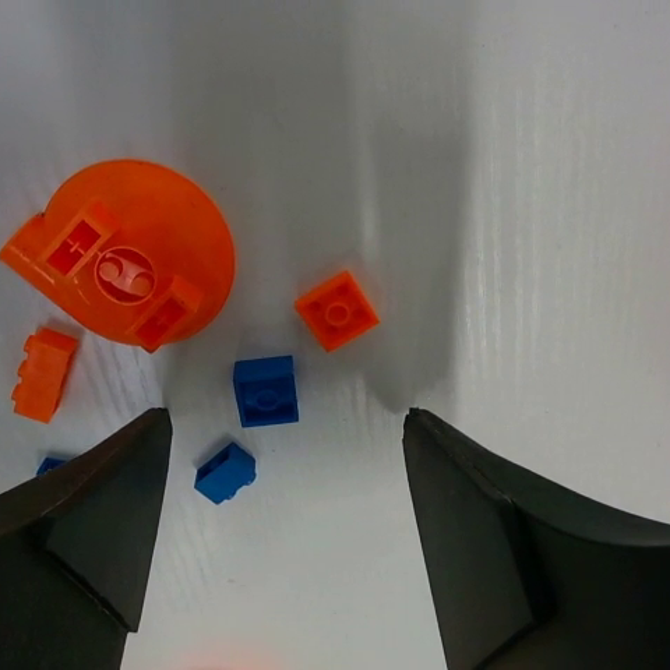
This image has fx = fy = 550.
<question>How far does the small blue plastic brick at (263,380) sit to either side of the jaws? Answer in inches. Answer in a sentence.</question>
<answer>To line the gripper up with the small blue plastic brick at (263,380), it needs to move 0.2 inches to the left.</answer>
